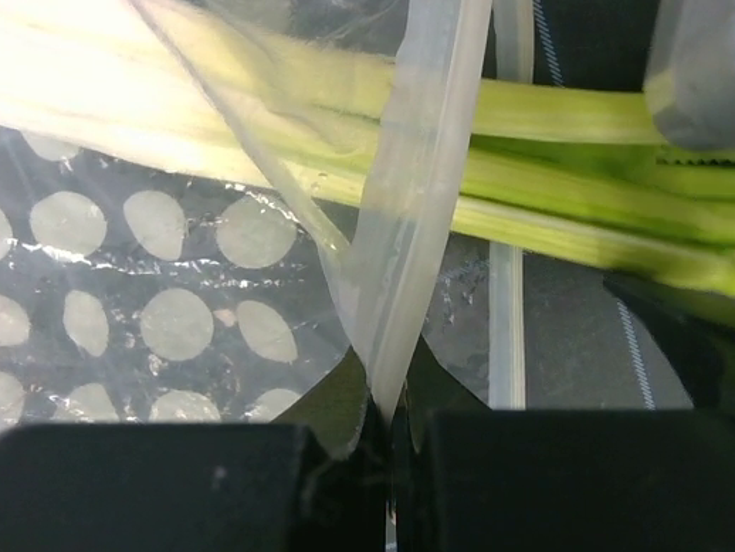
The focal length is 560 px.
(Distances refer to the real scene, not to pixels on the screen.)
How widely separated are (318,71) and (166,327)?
0.114 metres

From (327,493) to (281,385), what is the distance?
0.181m

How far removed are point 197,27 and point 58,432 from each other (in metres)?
0.179

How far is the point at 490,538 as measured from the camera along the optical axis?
0.030 meters

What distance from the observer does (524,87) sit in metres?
0.162

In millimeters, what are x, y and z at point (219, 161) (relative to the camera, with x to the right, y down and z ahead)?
(-50, -39, 193)

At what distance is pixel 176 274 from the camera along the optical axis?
218 mm

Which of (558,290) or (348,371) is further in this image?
(558,290)

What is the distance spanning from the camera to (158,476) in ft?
0.110

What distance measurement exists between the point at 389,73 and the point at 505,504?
166mm

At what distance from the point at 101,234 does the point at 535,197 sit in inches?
6.34

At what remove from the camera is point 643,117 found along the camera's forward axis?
157mm

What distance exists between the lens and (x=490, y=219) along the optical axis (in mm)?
180

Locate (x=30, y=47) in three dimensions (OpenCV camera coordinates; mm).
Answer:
(-113, -77, 192)

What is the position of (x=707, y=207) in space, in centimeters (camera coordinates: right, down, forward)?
(11.0, -2.2, 17.2)

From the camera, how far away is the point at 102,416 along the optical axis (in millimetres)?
232

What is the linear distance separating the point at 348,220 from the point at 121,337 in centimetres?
10.3

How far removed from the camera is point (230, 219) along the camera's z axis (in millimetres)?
211

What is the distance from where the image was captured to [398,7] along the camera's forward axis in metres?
0.186

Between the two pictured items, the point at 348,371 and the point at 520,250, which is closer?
the point at 348,371

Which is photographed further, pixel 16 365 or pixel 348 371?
pixel 16 365

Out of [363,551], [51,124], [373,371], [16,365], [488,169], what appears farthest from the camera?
[16,365]

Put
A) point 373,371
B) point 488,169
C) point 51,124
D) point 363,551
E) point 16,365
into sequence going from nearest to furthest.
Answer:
point 363,551
point 373,371
point 488,169
point 51,124
point 16,365
